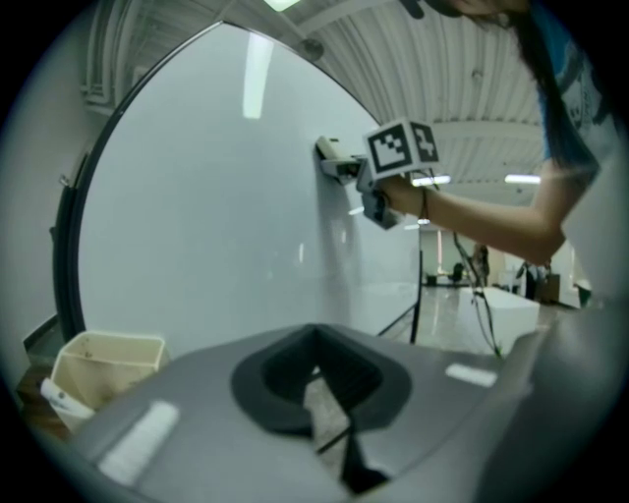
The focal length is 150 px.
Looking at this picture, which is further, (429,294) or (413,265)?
(429,294)

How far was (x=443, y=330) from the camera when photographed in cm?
186.8

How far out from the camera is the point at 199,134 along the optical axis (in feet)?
0.466

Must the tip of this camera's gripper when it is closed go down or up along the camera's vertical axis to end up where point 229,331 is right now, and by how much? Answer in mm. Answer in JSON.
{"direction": "down", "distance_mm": 56}

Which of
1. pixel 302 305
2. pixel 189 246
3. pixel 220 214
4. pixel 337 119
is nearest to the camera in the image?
pixel 189 246

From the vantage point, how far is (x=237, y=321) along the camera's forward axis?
0.584 ft

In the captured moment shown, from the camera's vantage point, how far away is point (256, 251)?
0.201 m

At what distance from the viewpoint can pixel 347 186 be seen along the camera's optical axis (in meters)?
0.339

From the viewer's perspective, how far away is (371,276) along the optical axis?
1.300 feet

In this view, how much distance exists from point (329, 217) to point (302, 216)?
6.7cm

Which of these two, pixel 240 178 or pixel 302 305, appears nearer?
pixel 240 178

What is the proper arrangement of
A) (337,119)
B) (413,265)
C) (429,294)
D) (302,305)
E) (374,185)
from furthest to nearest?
(429,294) → (413,265) → (337,119) → (302,305) → (374,185)

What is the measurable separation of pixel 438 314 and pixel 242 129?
150.31 inches

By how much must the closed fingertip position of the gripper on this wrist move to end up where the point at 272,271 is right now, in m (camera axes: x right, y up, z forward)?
(-0.073, 0.023, 0.106)

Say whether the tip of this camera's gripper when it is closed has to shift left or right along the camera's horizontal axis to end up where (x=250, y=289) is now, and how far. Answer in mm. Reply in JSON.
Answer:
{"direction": "left", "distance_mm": 100}

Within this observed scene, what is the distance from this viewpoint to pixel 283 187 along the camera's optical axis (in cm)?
23.0

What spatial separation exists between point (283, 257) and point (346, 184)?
19.9 centimetres

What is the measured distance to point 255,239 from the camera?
0.200 meters

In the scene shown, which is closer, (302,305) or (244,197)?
(244,197)

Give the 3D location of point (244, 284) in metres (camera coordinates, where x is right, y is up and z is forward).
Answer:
(-0.099, -0.045, 0.188)

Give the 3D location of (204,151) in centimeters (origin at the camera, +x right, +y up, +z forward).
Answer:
(-15.2, 13.6, 15.1)

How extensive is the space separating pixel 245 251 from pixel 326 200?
0.187 meters

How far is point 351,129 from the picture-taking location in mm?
376

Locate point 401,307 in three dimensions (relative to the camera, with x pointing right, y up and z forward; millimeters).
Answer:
(375, -251, 580)

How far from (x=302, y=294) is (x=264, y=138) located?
0.276 metres

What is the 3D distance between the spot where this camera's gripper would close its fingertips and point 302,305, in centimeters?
14.6

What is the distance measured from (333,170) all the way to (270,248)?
17.4cm
